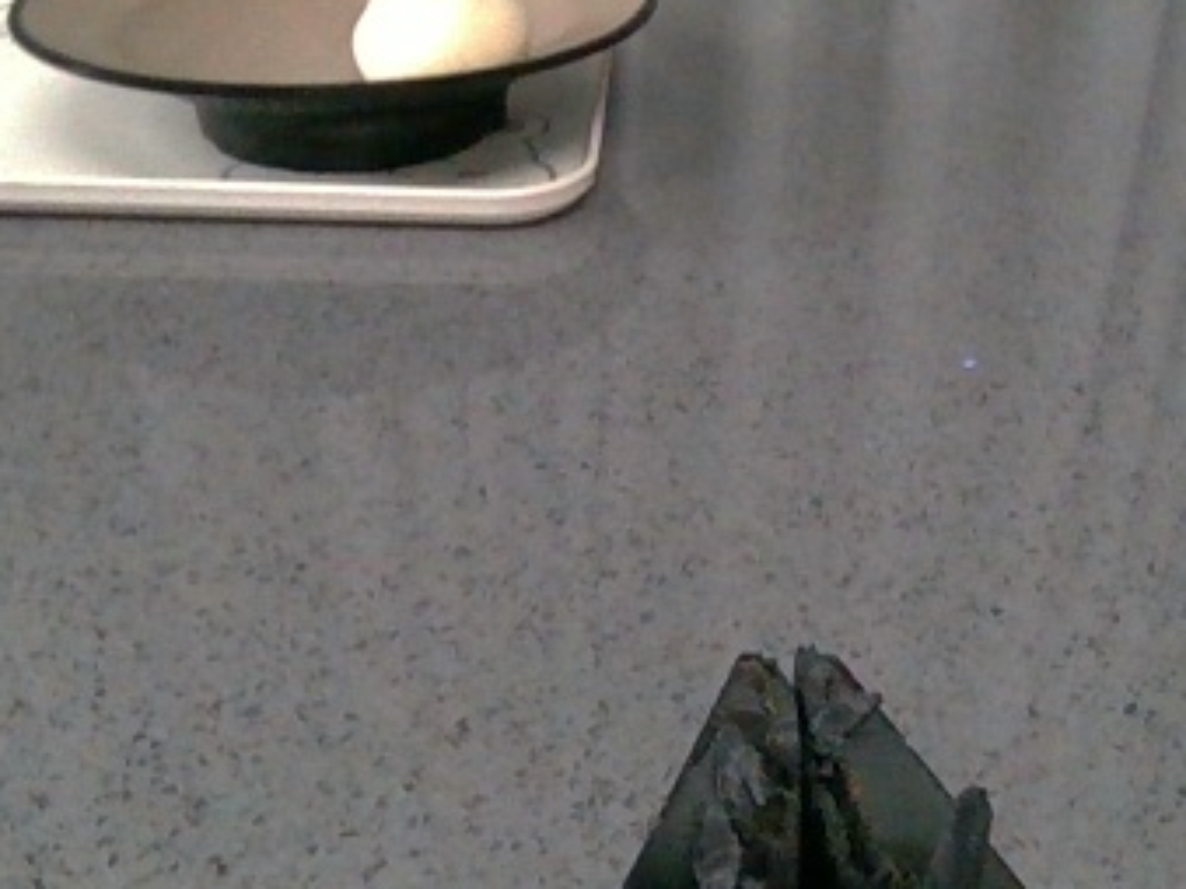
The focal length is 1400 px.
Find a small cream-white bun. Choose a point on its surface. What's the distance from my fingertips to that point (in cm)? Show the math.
Where the fingertips would meet: pixel (751, 691), depth ~ 10.0 cm
Small cream-white bun: pixel (442, 19), depth ~ 44.9 cm
Ahead = object depth - fingertip depth = 44.9 - 10.0 = 34.9 cm
Right of the fingertips ~ -7.2 cm
Down from the fingertips ~ -13.8 cm
Distance = sqrt(ahead**2 + right**2 + down**2) = sqrt(34.9**2 + (-7.2)**2 + (-13.8)**2) = 38.2 cm
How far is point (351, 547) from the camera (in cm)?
30.3
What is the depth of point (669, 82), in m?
0.590
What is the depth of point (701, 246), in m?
0.444
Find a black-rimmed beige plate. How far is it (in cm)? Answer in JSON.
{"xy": [232, 19], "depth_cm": 54.9}
